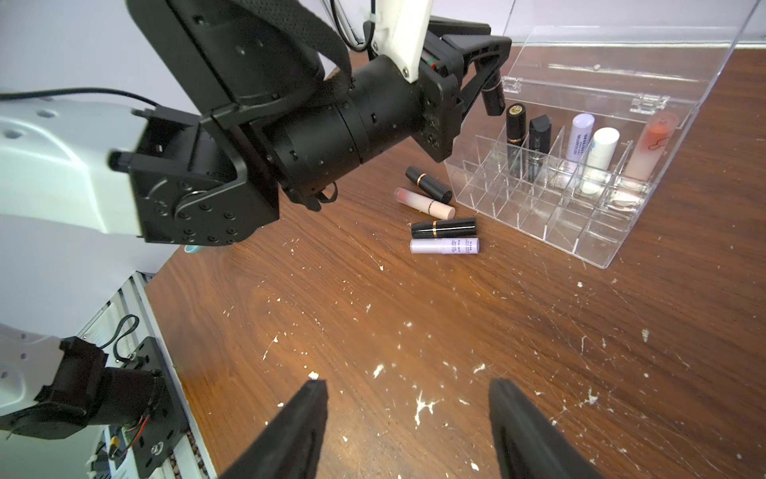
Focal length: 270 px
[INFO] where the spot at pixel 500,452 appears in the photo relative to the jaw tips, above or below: below
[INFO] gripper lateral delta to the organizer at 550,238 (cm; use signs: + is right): 16.4
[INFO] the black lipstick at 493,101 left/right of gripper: right
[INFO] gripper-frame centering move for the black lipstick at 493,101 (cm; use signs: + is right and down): [9.7, -8.4]
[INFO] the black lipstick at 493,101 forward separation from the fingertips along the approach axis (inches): 9.5
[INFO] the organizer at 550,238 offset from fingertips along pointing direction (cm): 19.8
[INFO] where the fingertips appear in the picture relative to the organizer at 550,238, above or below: below
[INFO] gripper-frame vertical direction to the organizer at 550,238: down
